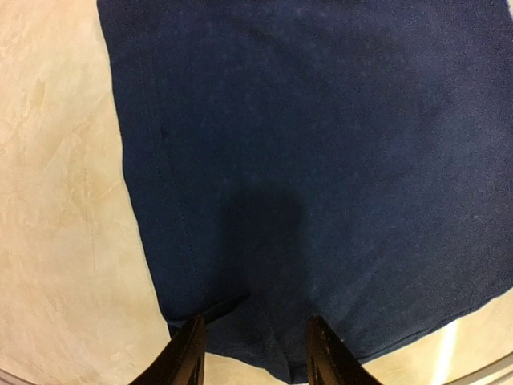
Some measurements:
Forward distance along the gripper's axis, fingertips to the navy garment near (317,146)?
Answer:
Projected onto the approach axis, the distance from the fingertips to the navy garment near (317,146) comes to 5.5 cm.
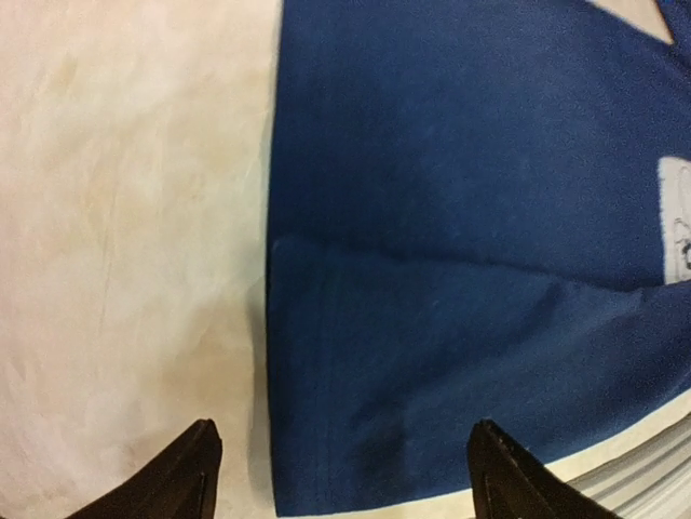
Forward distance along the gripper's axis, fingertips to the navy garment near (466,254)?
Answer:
Projected onto the approach axis, the distance from the fingertips to the navy garment near (466,254) comes to 8.2 cm.
